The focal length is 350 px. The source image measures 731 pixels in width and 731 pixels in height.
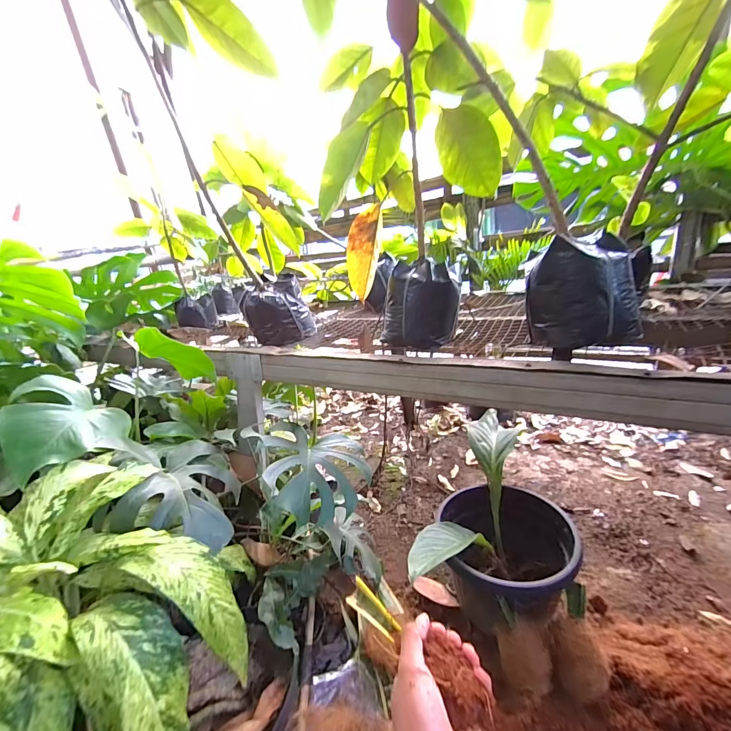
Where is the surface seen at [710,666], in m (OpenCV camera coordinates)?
(0.719, 0.629, 0.740)

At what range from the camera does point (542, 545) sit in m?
0.968

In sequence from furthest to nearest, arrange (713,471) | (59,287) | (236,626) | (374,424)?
(374,424) → (713,471) → (59,287) → (236,626)

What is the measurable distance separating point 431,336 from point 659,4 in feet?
2.263

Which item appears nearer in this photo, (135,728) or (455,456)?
(135,728)

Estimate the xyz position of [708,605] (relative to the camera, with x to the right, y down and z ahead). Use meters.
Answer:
(0.879, 0.616, 0.908)

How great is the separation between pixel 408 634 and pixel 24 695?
1.766 feet

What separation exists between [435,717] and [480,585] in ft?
1.900

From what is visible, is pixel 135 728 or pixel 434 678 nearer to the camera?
pixel 434 678

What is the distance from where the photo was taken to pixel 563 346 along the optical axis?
67.0 centimetres

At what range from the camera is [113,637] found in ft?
1.611

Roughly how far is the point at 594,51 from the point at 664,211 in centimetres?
99.0

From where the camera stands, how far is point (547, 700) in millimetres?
700

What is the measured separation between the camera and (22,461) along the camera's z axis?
63.8cm

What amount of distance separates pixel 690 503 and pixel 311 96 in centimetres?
226.2

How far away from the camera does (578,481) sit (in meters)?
1.388

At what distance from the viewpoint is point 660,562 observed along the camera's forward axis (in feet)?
3.365

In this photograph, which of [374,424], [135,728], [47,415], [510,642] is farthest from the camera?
[374,424]

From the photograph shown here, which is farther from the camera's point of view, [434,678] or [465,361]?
[465,361]

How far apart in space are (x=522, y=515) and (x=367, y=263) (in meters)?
0.831

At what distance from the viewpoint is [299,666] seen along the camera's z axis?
784mm

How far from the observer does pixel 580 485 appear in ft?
4.495

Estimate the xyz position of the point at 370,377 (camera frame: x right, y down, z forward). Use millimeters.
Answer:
(12, 26, 810)
